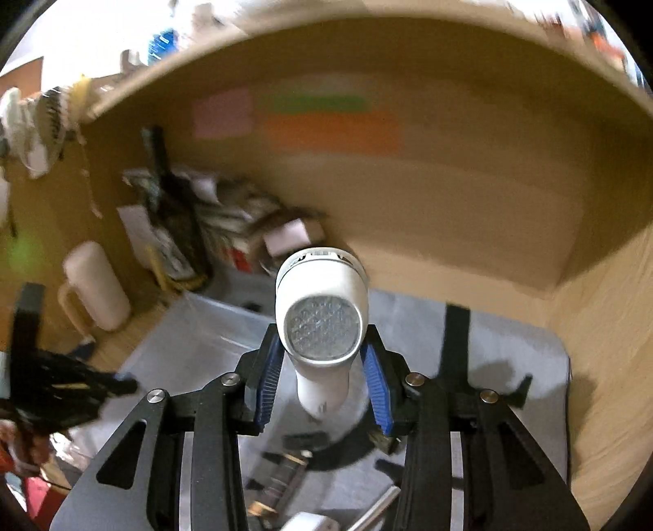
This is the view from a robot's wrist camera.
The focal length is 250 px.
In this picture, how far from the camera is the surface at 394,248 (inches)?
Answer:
Somewhere near 15.5 in.
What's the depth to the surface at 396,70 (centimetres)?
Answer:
Maybe 22.9 cm.
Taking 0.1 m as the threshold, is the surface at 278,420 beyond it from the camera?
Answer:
Yes
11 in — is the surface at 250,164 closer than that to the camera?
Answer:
No
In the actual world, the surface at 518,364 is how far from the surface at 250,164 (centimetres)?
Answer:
I'd say 52.7 cm.
